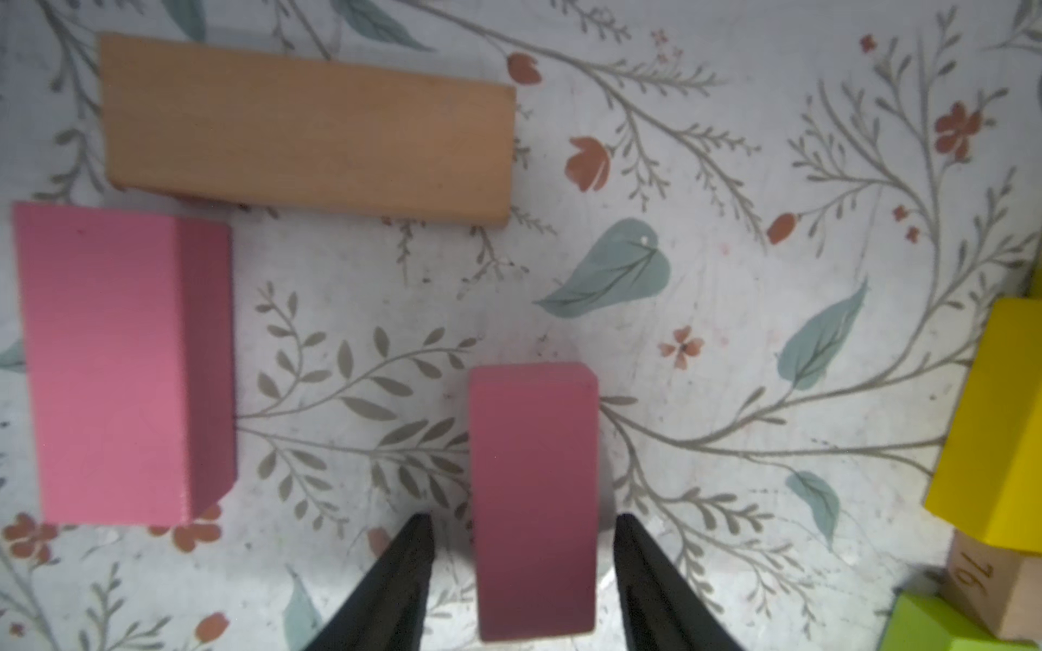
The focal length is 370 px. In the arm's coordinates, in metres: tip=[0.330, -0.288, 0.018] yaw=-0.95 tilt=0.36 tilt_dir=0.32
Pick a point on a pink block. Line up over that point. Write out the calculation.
Pink block: at (125, 279)
Going straight down, the gripper lands at: (521, 530)
Offset right in the image ≈ -0.078 m
Offset up in the image ≈ 0.062 m
Image right, in the arm's axes = (cos(yaw), sin(yaw)) = (cos(-0.95), sin(-0.95)) = (0.582, -0.813)
Image up, in the arm's axes = (-sin(yaw), cos(yaw)) = (0.813, 0.582)
Move = offset right × image right + offset up × image up = -0.078 × (0.582, -0.813) + 0.062 × (0.813, 0.582) = (0.005, 0.099) m
Target = tip + move = (0.330, -0.288) + (0.005, 0.099) = (0.335, -0.189) m
Length of the move = √(0.005² + 0.099²) = 0.099 m
Lined up to begin with (within 0.02 m)? 0.099 ≥ 0.02, so no
